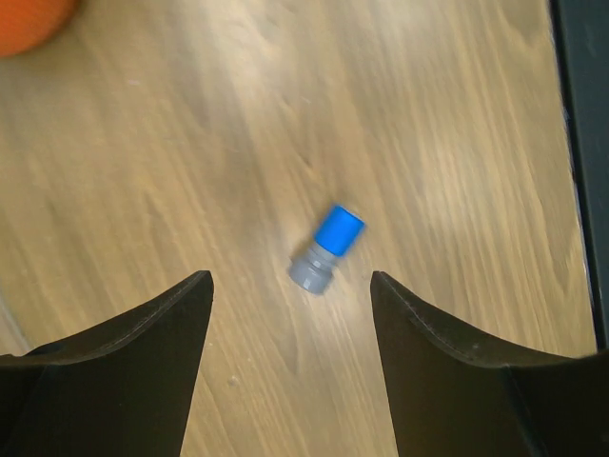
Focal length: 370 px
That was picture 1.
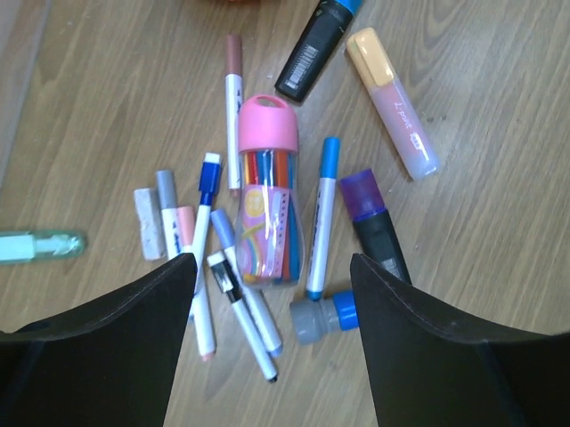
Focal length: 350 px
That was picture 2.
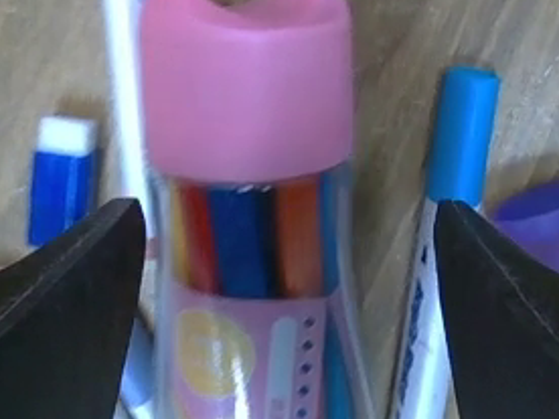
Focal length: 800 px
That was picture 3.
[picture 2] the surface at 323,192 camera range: 26 centimeters
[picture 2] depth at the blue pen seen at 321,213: 26 centimeters
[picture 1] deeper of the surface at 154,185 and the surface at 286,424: the surface at 286,424
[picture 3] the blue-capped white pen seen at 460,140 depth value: 17 centimeters
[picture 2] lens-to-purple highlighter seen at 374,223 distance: 25 centimeters
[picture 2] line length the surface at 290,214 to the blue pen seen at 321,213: 4 centimeters
